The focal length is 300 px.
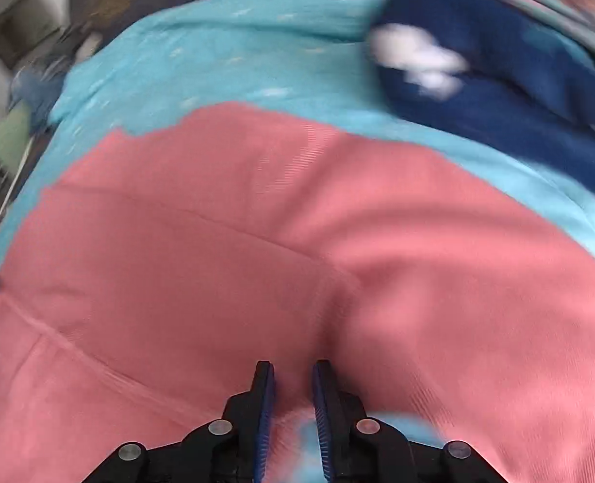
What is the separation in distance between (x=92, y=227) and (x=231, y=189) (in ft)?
0.356

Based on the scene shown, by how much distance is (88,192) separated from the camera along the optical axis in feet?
0.672

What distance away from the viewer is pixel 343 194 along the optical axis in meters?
0.143

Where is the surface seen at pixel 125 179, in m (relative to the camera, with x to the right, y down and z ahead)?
(-0.128, -0.052, 0.197)

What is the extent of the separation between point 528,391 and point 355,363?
2.81 inches

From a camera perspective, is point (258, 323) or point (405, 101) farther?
point (405, 101)

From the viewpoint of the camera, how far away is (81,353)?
0.123m

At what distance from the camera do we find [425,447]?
0.204ft

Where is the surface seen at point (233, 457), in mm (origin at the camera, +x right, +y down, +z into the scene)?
(-16, 53, 59)

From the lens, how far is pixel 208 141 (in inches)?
7.66

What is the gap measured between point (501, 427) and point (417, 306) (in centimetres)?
5.9

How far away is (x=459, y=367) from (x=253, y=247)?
0.329 ft

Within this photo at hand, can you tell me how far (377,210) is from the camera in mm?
135

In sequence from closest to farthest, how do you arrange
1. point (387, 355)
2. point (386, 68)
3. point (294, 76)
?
point (387, 355), point (386, 68), point (294, 76)

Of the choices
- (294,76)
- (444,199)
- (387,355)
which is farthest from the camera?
(294,76)

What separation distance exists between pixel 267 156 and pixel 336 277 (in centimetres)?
8.9

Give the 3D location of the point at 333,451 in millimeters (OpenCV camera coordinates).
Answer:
(9, 52, 62)

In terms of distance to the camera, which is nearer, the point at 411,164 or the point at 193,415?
the point at 193,415

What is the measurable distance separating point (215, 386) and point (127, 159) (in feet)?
0.661

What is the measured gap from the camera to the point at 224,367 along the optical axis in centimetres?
10.8

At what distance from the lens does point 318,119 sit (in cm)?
18.5

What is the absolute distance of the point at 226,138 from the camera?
190 millimetres

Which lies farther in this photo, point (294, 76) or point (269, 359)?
point (294, 76)
